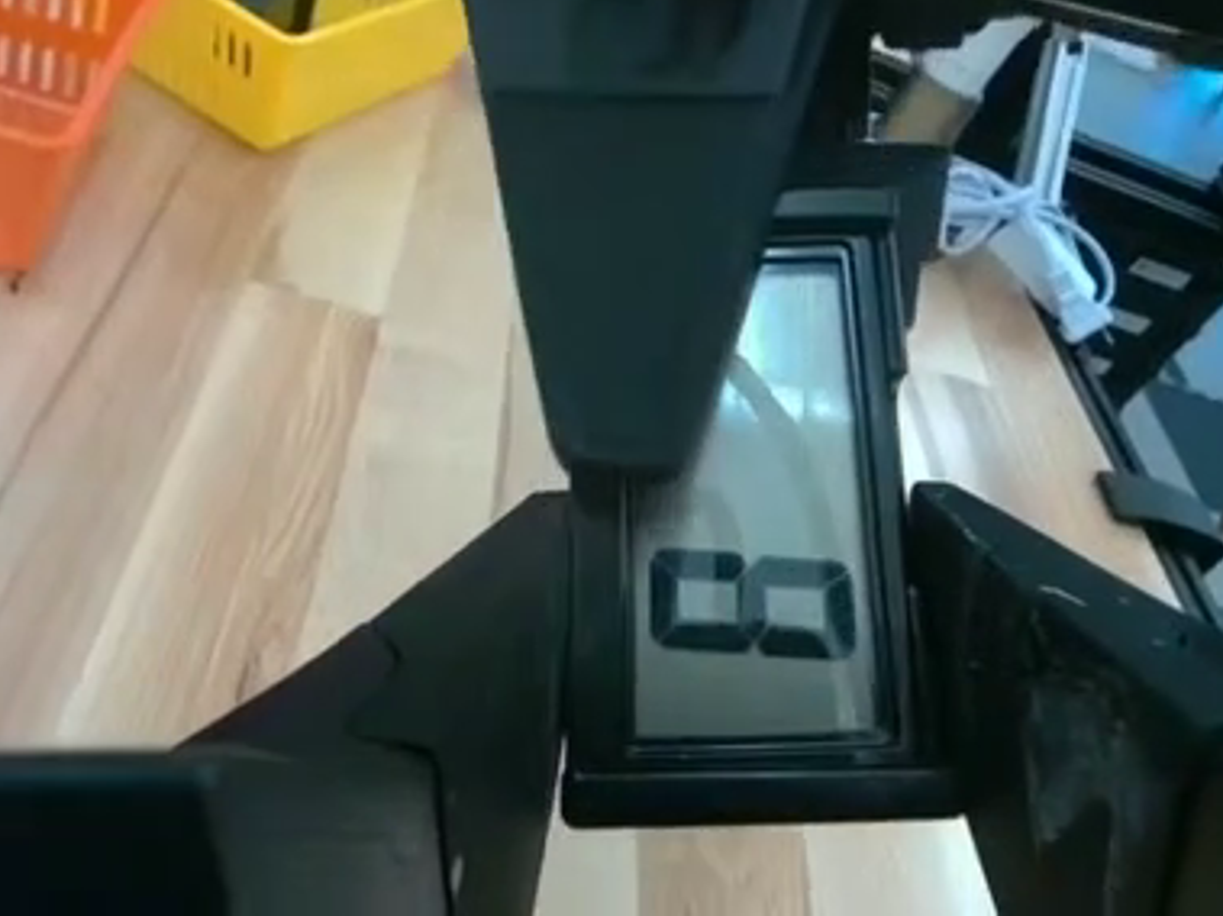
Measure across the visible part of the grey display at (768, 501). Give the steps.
Real span ≈ 2.1 cm
Opposite edges: (636, 514), (864, 493)
Span in pixels = √((864 − 636)² + (514 − 493)²) = 229 px
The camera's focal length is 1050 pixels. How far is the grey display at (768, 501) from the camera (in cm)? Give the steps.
Distance = focal length × real span / span in pixels = 1050 × 2.1 / 229 = 9.6 cm
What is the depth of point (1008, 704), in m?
0.080
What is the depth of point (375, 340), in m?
0.341
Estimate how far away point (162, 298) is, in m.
0.318
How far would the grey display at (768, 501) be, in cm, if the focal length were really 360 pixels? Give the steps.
Distance = focal length × real span / span in pixels = 360 × 2.1 / 229 = 3.3 cm
